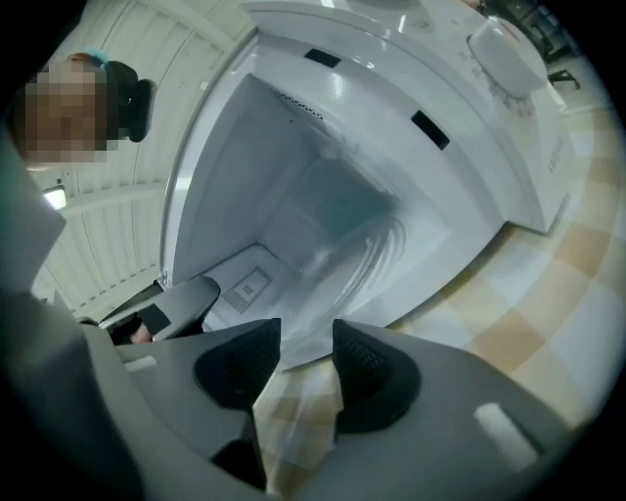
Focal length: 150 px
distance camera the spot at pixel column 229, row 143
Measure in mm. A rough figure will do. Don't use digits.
One hundred nine millimetres.
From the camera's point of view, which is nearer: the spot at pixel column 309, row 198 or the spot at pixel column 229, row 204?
The spot at pixel column 229, row 204.
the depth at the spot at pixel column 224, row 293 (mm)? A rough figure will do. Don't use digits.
Two hundred sixty millimetres.
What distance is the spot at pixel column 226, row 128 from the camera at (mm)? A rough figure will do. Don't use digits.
Ninety-three millimetres.
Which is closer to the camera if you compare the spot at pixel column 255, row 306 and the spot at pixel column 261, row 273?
The spot at pixel column 255, row 306.
